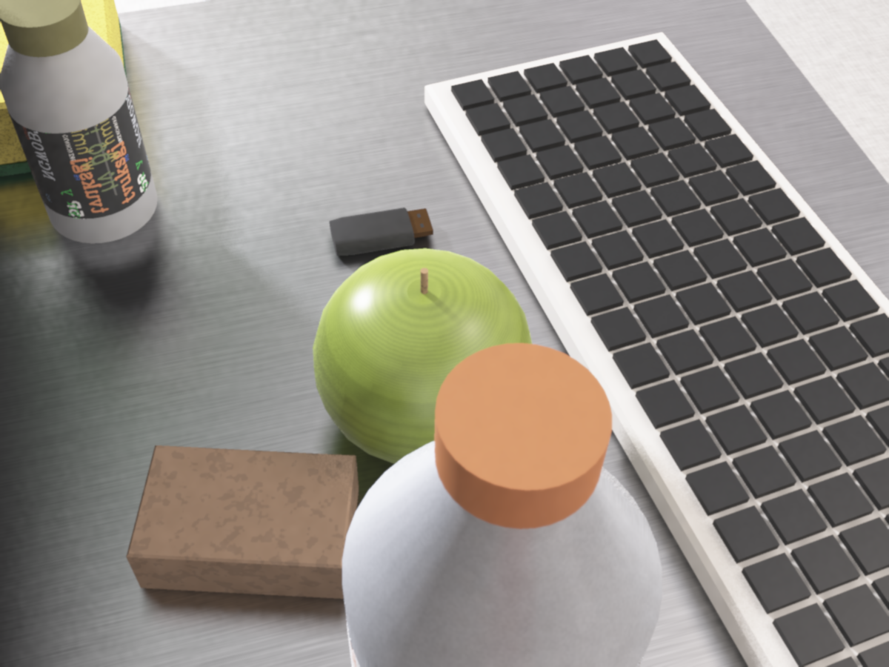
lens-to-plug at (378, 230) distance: 450 mm.
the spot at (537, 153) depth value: 470 mm.
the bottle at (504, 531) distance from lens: 184 mm.
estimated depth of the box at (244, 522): 344 mm.
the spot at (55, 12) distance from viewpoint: 384 mm.
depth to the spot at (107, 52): 408 mm.
